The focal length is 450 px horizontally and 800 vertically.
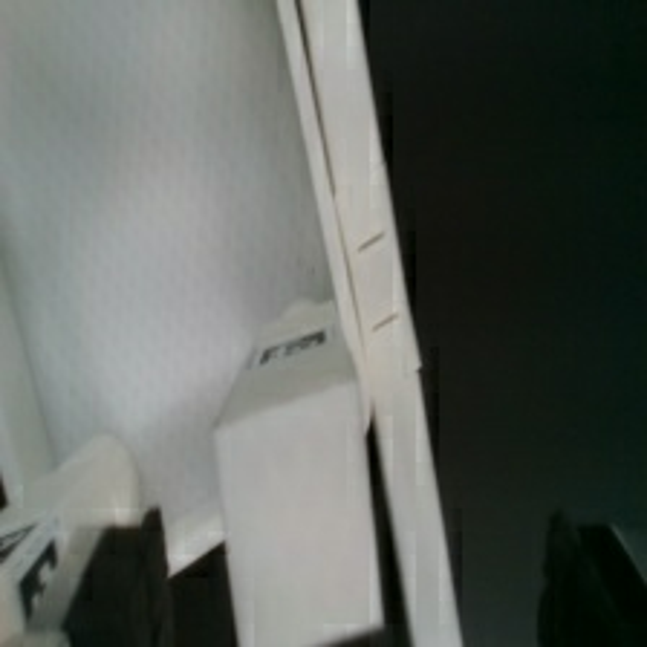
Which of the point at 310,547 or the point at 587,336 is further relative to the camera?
the point at 587,336

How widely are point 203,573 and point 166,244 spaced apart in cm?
9.3

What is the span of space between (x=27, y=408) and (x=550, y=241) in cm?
24.7

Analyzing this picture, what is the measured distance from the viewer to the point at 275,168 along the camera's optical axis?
0.211 meters

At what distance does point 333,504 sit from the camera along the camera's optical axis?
0.095 metres

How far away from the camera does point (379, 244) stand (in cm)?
19.0

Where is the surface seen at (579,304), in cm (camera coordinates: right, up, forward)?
(12.3, 0.4, 22.4)

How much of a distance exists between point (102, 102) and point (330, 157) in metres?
0.105

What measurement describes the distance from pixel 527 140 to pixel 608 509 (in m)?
0.115

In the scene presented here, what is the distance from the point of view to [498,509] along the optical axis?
233 millimetres

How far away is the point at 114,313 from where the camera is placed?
0.214 metres

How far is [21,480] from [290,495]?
0.528 ft

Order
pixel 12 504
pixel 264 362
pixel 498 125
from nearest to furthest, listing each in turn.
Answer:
pixel 264 362 → pixel 12 504 → pixel 498 125

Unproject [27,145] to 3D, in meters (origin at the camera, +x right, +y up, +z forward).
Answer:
(-0.135, 0.044, 0.205)

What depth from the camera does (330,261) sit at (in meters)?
0.190

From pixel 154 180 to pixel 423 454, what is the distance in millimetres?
139

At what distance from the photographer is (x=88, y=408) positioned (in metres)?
0.217

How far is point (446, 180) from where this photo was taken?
0.709 feet

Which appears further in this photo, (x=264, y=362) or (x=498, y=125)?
(x=498, y=125)

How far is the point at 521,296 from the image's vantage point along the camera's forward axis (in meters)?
0.223

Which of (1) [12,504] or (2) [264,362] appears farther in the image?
(1) [12,504]

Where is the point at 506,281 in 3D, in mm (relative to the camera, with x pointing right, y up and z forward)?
(87, 10, 222)

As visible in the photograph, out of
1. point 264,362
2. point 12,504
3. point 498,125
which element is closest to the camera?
point 264,362
